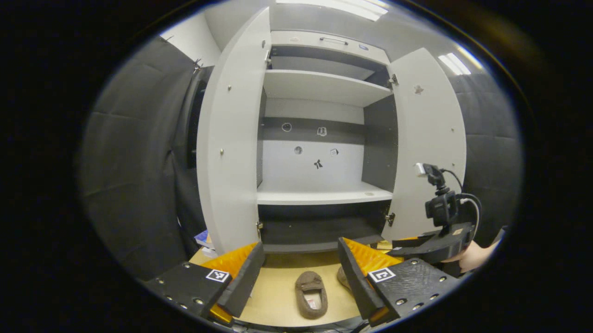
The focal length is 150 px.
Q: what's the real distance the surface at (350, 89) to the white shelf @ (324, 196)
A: Just about 47.4 cm.
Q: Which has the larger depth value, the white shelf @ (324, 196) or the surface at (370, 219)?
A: The surface at (370, 219), by depth.
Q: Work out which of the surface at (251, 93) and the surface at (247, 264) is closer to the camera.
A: That's the surface at (247, 264).
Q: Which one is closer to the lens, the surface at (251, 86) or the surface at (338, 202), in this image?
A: The surface at (251, 86) is the nearer one.
